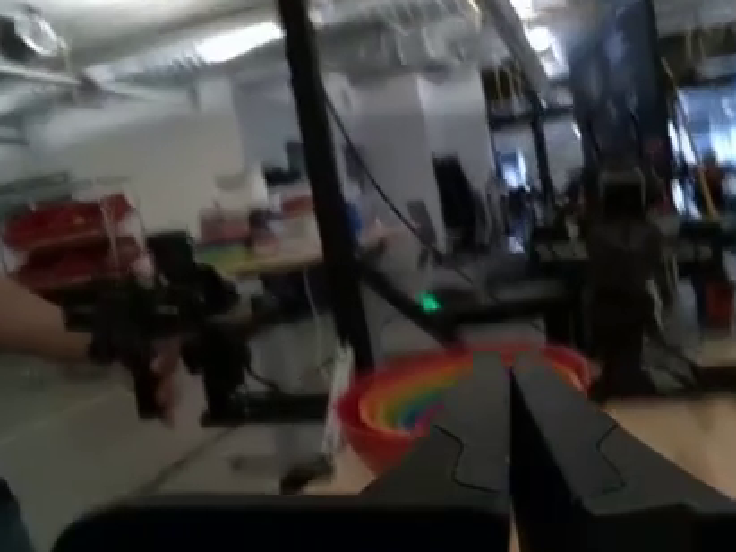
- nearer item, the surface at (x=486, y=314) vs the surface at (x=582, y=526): surface at (x=582, y=526)
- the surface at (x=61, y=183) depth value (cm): 521.6
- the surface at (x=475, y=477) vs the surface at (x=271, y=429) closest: surface at (x=475, y=477)
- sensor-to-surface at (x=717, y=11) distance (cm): 421.2
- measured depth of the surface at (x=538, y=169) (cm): 468.6
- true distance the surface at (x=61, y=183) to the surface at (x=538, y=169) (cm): 397.5
